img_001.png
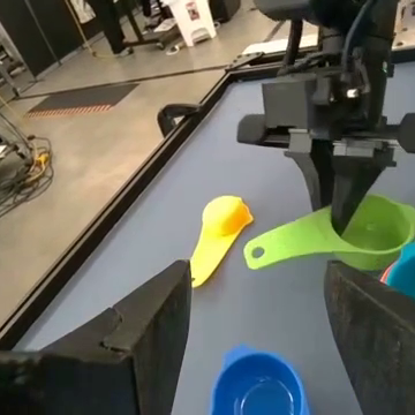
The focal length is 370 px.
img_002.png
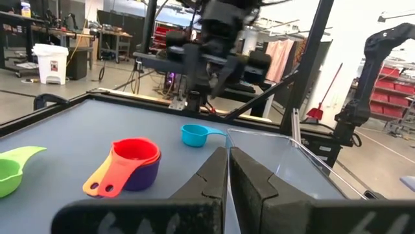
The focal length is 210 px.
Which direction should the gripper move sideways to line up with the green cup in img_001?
Right.
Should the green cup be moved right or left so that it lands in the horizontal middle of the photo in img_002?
Right.
